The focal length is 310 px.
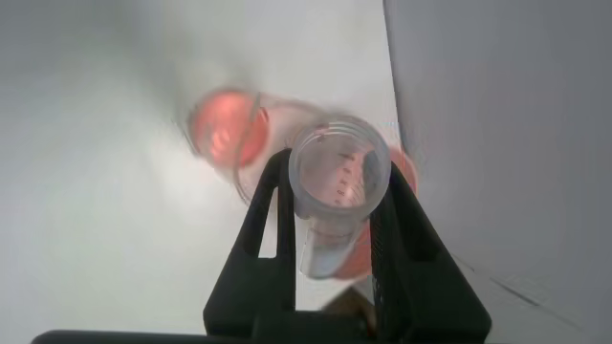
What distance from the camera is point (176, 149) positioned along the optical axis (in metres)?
0.265

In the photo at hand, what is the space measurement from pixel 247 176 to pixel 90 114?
0.457 ft

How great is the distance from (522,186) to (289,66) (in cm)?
26.5

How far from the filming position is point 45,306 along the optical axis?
246mm

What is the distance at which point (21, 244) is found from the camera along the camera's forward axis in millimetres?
224

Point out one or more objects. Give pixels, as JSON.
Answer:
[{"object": "red tube", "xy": [356, 258]}]

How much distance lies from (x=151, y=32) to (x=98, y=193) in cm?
13.0

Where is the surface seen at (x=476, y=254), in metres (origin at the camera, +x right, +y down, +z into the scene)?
(0.236, 0.108, 0.421)

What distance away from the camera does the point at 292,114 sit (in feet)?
1.040

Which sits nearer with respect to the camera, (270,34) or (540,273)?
(270,34)

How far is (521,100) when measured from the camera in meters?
0.273

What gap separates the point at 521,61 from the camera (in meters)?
0.257

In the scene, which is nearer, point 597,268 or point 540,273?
point 597,268

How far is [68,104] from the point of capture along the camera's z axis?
0.215 metres

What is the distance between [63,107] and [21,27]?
0.051 metres

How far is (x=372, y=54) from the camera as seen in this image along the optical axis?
13.85 inches

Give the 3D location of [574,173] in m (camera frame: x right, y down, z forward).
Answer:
(0.235, -0.002, 0.267)
